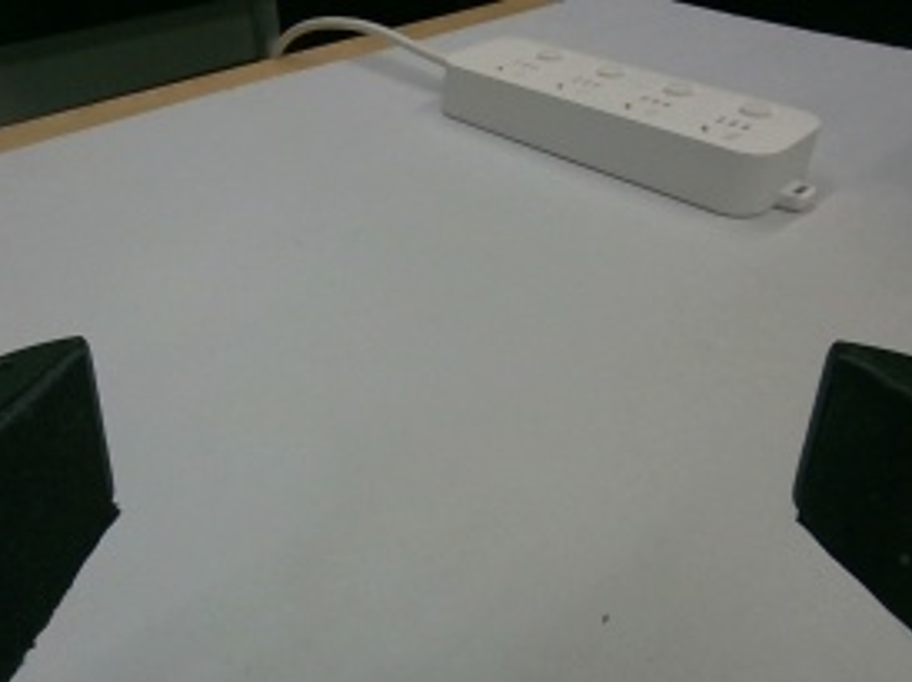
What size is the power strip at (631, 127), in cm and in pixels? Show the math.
Actual span ≈ 20.2 cm
Edges: (446, 79), (803, 172)
Apparent span = √((803 − 446)² + (172 − 79)²) = 369 px
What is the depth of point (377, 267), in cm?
31.6
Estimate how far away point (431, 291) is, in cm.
30.0
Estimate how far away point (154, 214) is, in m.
0.360
